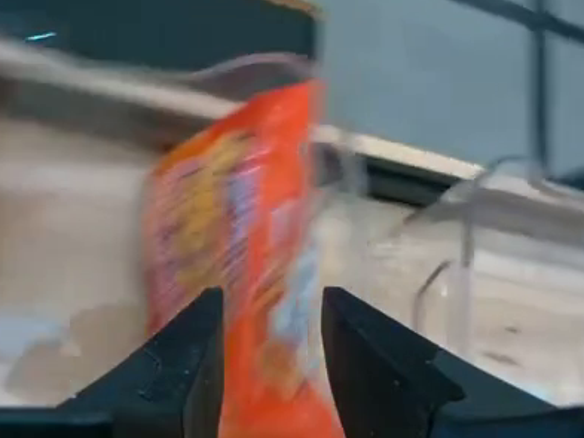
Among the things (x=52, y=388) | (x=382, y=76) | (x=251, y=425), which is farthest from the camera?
(x=382, y=76)

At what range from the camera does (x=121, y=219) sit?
0.827ft

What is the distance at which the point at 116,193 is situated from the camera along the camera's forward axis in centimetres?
25.4

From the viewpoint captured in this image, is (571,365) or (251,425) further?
(571,365)

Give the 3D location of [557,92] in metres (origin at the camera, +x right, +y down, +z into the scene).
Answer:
(0.815, -0.391, 1.600)

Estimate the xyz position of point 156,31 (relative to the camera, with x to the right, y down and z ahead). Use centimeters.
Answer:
(-32.5, -44.9, 113.4)

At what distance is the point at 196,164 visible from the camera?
0.195 m

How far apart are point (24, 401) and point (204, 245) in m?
0.129

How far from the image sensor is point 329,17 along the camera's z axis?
53.88 inches

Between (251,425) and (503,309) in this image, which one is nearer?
(251,425)

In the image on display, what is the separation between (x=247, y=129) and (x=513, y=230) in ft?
0.735

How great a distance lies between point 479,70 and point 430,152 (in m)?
1.344

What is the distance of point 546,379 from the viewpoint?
1.052 ft

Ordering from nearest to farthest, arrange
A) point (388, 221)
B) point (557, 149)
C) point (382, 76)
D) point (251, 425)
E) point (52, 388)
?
point (251, 425) < point (52, 388) < point (388, 221) < point (382, 76) < point (557, 149)

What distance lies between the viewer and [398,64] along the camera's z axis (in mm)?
1415

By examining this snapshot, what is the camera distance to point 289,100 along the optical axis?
0.188 m

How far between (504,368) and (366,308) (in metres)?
0.256

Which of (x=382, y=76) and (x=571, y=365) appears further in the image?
(x=382, y=76)

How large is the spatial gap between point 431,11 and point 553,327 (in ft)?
4.521

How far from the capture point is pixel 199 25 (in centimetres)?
117.7

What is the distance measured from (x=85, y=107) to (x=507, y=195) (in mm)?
257

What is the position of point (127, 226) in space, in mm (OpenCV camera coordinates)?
(-89, 4, 252)

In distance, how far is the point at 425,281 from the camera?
0.308 meters
